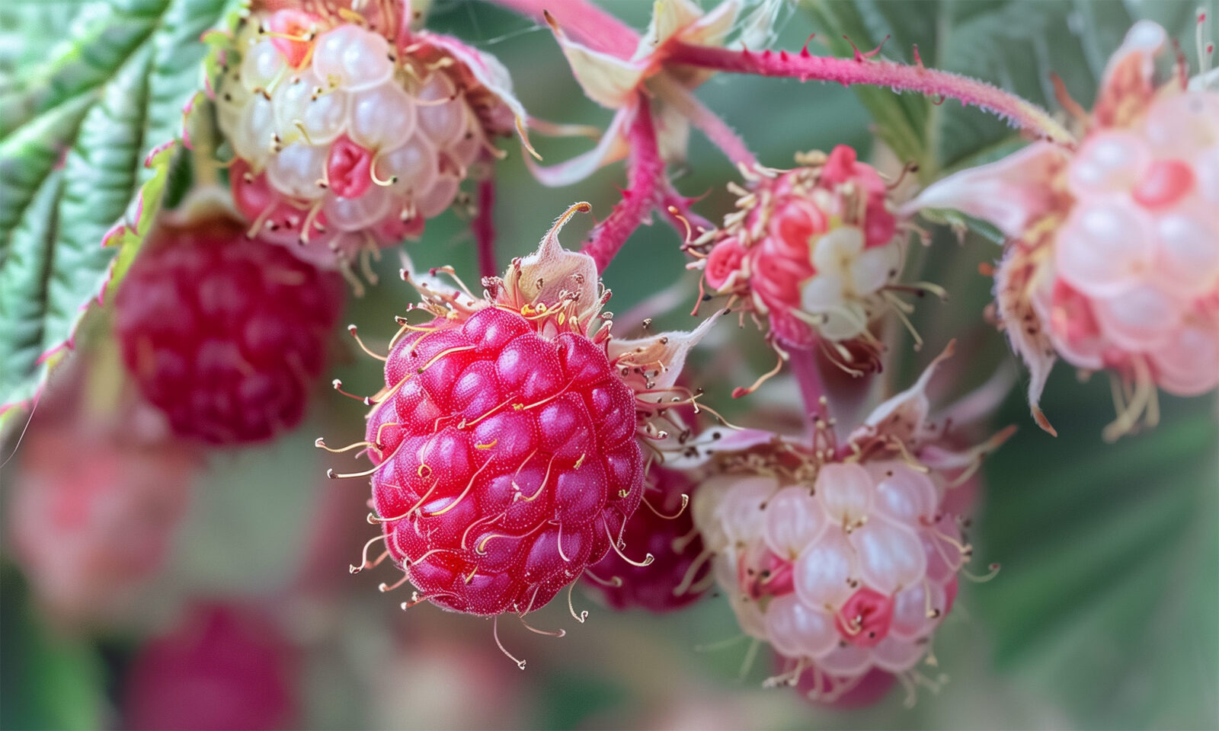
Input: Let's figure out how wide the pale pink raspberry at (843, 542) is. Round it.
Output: My estimate is 2 centimeters.
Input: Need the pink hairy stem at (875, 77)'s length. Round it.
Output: Best guess, 3 centimeters.
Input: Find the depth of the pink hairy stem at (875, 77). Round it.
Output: It's 8 centimeters away.
